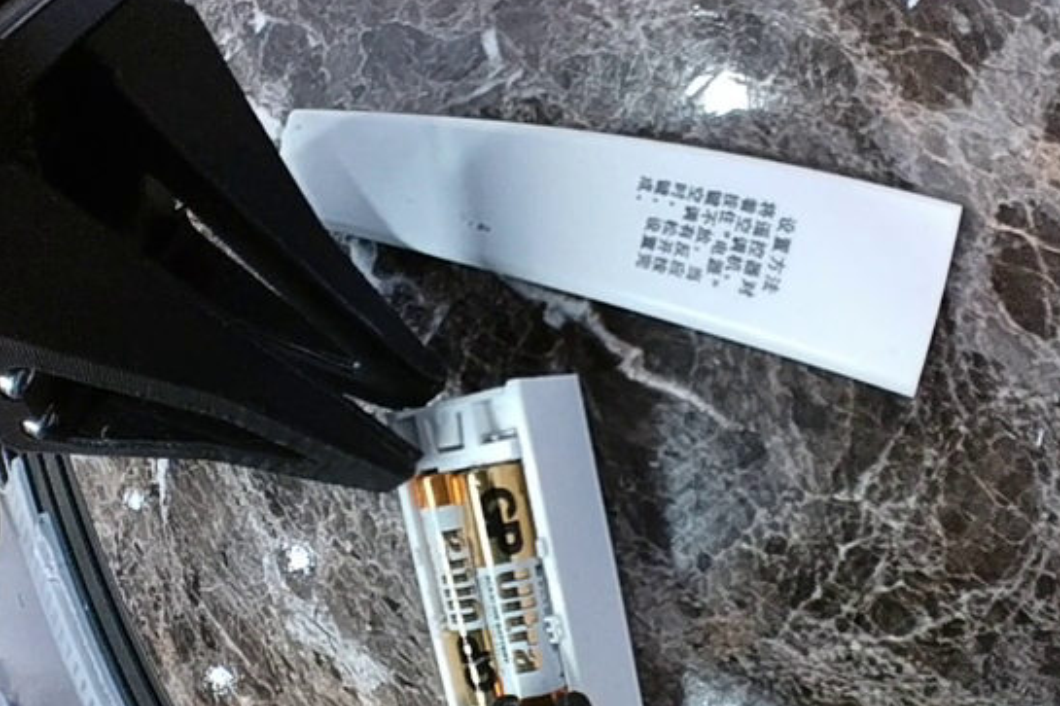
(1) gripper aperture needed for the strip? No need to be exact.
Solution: Approximately 28 mm.
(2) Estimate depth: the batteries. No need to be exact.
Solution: Approximately 101 mm.
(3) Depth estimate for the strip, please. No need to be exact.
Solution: Approximately 108 mm.
